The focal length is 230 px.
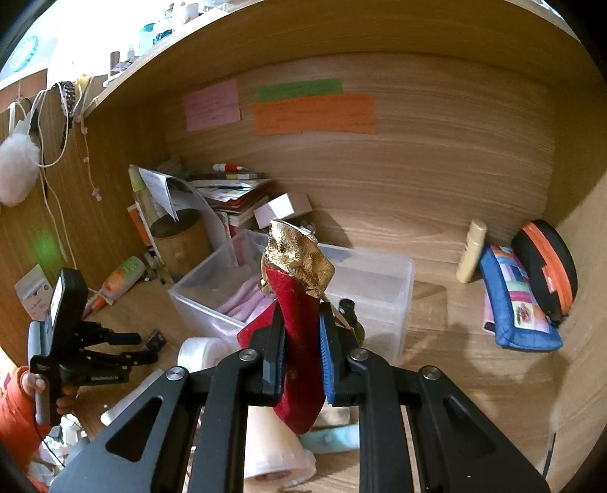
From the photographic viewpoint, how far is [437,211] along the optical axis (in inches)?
12.85

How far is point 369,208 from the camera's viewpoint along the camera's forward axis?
37.3 cm

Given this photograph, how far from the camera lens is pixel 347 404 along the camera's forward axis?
2.42 inches

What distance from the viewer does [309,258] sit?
10.2cm

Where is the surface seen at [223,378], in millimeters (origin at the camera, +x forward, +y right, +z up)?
(62, -24, -39)

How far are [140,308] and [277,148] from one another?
1.209 feet

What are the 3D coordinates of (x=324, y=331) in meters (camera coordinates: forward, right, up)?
(0.089, 0.010, -0.031)

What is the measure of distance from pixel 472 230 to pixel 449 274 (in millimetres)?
94

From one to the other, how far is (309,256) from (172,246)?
294 mm

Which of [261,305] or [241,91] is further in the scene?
[241,91]

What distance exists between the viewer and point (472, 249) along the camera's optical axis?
0.279 metres

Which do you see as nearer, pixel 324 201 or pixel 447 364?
pixel 447 364

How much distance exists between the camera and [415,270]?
1.174 ft

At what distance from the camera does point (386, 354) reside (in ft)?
0.777

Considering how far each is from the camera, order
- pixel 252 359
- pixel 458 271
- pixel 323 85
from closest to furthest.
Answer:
pixel 252 359, pixel 323 85, pixel 458 271

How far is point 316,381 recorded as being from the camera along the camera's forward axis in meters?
0.094

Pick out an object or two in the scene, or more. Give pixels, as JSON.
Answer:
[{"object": "orange sleeve", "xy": [15, 410]}]

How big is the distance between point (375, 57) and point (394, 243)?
0.309 m
